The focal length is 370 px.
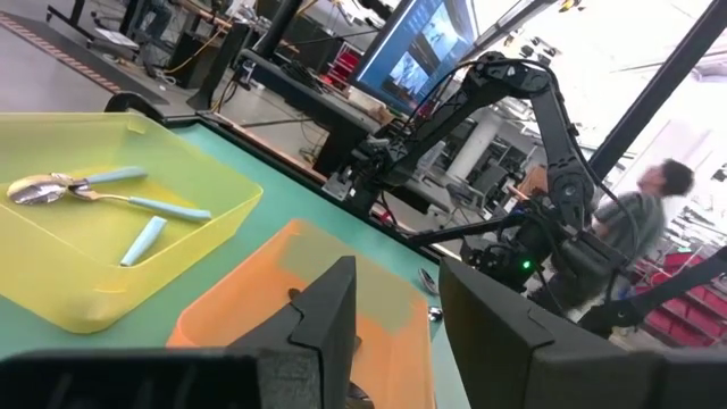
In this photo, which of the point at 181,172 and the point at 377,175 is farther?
the point at 377,175

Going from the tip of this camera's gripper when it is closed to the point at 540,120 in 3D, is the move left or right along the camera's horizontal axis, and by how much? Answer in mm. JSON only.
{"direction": "right", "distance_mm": 255}

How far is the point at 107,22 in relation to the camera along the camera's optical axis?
137.94 inches

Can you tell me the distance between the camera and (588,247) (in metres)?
0.495

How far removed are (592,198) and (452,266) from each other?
1.668ft

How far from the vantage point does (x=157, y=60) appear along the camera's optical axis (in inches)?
138.33

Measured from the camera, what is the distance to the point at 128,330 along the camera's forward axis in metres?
0.286

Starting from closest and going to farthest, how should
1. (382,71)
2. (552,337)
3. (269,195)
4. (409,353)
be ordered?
(552,337) < (409,353) < (269,195) < (382,71)

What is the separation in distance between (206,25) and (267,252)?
3.743m

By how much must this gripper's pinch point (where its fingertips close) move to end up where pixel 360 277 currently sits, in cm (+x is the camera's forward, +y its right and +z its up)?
(34.2, -1.7, -6.6)

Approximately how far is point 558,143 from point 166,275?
20.60 inches

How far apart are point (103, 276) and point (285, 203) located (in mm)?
424

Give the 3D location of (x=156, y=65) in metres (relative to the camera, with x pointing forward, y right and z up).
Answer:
(3.517, -2.028, 1.379)

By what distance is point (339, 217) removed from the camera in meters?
0.754

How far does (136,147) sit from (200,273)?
0.686 ft

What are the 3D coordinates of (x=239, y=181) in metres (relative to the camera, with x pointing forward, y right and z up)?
(0.460, -0.159, 0.034)

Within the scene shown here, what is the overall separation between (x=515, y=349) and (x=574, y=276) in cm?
52.2

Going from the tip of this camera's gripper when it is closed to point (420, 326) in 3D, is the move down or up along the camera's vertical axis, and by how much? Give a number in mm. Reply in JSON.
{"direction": "down", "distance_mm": 109}

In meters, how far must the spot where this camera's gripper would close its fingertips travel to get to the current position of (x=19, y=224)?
0.263

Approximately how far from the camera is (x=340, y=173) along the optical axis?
0.851 meters

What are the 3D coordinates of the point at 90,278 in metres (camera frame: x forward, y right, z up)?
(0.242, -0.183, -0.047)

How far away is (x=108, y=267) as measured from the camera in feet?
0.792

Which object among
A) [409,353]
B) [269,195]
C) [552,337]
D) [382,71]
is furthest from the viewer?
[382,71]

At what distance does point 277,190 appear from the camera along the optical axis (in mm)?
696

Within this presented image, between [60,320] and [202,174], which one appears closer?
[60,320]

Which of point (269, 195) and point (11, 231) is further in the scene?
point (269, 195)

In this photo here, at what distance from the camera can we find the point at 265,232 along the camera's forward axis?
0.532 meters
